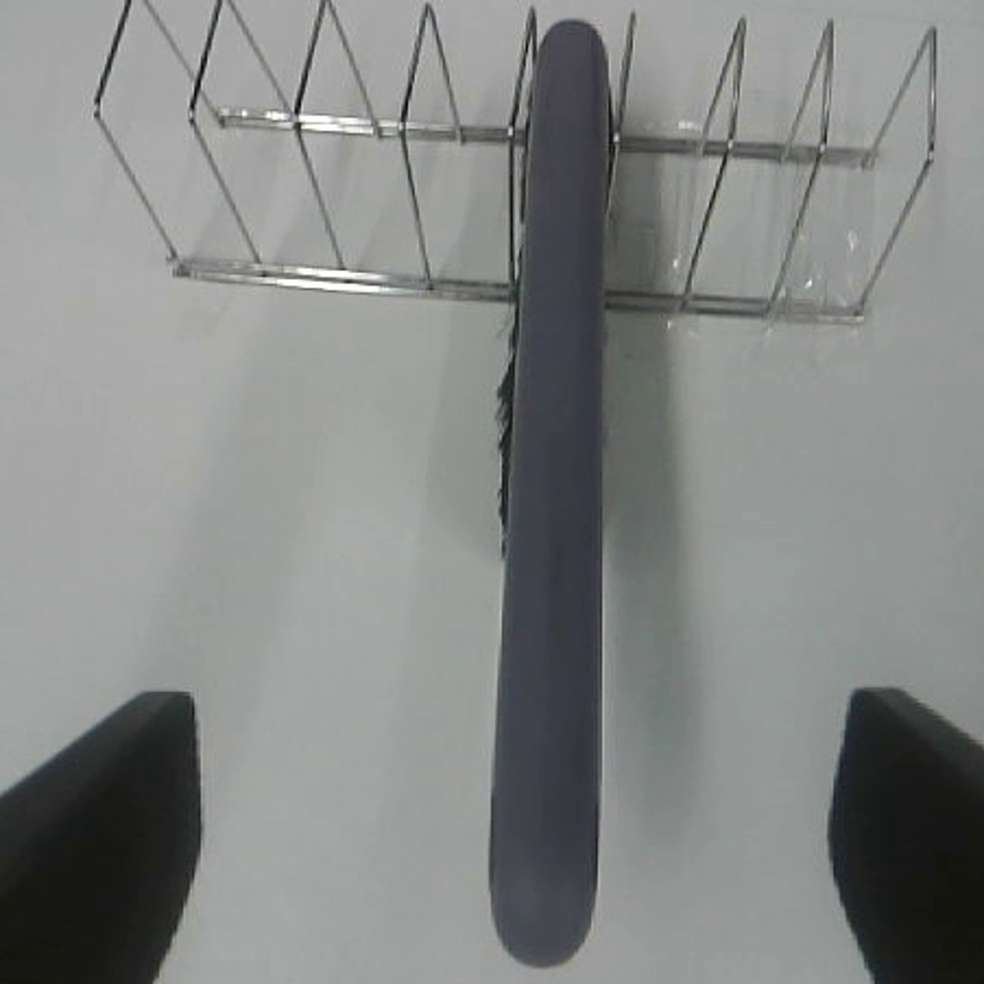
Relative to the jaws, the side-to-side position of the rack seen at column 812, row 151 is 141 mm to the right.
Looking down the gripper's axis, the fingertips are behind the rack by 406 mm.
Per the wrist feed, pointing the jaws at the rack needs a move up.
